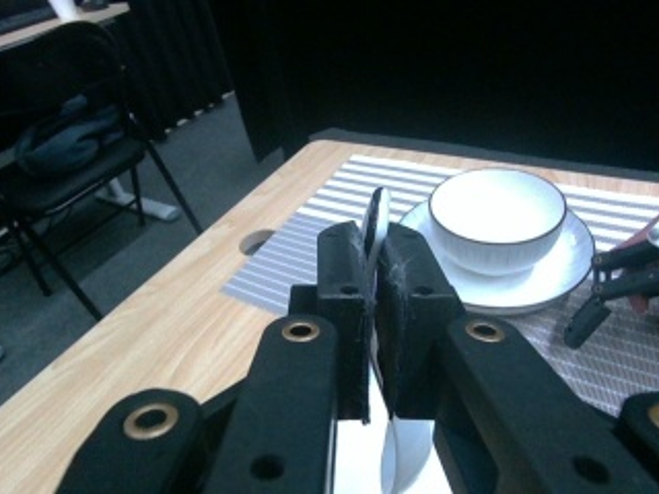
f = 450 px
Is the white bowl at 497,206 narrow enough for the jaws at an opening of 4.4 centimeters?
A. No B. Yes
A. No
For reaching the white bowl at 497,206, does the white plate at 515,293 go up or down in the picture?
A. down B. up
B. up
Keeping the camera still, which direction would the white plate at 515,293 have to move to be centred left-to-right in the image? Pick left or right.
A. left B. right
A. left
